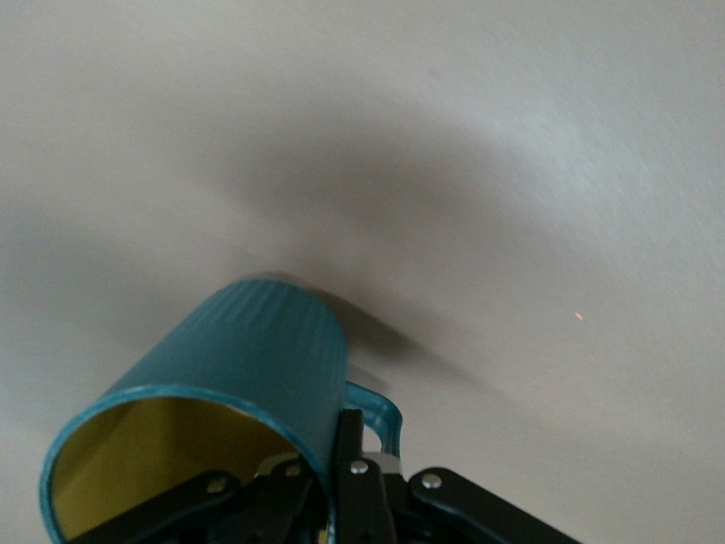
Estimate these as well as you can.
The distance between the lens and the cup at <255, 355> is 0.14 metres.
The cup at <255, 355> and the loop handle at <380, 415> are 0.08 metres apart.
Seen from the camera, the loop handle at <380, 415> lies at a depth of 0.19 metres.
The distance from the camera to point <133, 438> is 0.17 metres.
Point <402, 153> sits 0.18 metres from the camera.
